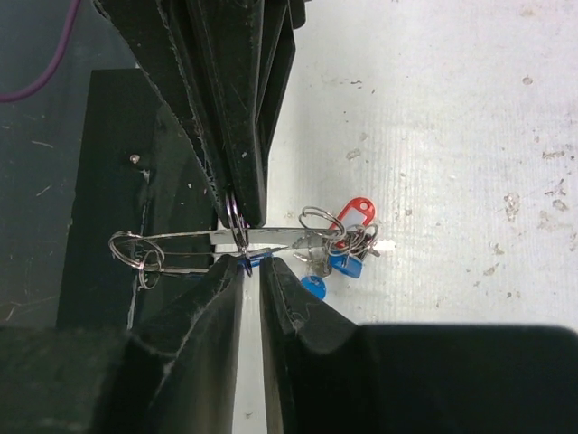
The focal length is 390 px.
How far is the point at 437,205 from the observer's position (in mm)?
311

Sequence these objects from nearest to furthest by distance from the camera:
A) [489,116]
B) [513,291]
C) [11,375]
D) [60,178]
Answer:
[11,375] < [513,291] < [489,116] < [60,178]

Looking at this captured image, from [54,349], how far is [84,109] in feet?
1.258

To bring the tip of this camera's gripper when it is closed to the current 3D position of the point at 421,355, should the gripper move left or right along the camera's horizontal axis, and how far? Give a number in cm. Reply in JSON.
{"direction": "right", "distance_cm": 2.6}

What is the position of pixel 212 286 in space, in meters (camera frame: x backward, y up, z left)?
(-0.108, -0.019, 0.021)

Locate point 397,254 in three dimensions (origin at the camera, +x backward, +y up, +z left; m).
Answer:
(-0.308, -0.029, -0.083)

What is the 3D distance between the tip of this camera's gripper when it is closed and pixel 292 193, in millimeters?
179

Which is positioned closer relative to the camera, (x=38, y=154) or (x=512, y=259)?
(x=512, y=259)

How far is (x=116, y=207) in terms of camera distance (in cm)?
33.5

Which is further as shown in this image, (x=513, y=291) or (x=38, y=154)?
(x=38, y=154)

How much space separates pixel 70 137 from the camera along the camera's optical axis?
13.83 inches

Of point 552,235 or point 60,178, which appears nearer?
point 552,235

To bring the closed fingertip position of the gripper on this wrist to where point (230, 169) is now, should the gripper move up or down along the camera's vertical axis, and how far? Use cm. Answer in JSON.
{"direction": "up", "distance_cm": 3.4}

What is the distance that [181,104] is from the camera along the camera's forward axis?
0.379 feet

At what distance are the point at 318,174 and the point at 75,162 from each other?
0.222 meters

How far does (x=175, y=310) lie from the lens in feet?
0.295

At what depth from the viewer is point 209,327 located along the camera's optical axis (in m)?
0.084

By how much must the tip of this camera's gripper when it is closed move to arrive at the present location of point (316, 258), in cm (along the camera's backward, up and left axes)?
(-16.4, -1.4, -3.6)

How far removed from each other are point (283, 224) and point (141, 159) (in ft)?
0.459

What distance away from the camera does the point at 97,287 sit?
0.325 m

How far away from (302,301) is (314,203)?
225mm

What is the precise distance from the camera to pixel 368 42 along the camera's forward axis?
33.8 centimetres

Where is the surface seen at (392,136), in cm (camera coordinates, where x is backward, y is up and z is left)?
(-32.2, 6.4, -8.2)

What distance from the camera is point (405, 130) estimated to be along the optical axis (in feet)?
1.058

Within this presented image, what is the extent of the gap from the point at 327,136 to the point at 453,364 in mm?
305

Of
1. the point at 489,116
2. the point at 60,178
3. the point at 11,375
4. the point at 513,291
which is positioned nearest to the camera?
the point at 11,375

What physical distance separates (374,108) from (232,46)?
0.242 metres
